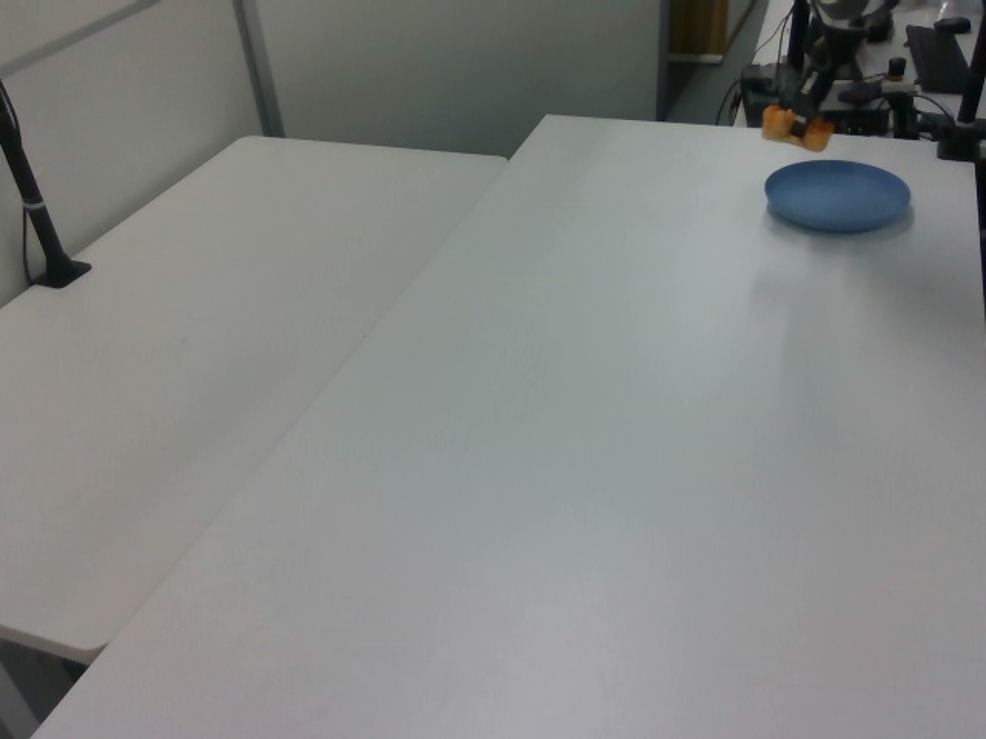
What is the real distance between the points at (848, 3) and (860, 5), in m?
0.016
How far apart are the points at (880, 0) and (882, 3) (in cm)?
0.9
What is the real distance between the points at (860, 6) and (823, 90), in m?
0.223
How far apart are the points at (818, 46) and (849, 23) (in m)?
0.052
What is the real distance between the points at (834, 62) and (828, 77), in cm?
3.3
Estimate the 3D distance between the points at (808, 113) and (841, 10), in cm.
23.3
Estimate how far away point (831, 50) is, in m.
1.296
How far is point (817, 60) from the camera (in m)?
1.313
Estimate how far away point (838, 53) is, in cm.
129.7
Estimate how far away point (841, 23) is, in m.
1.263
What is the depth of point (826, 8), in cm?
115.6
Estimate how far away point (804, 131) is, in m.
1.410
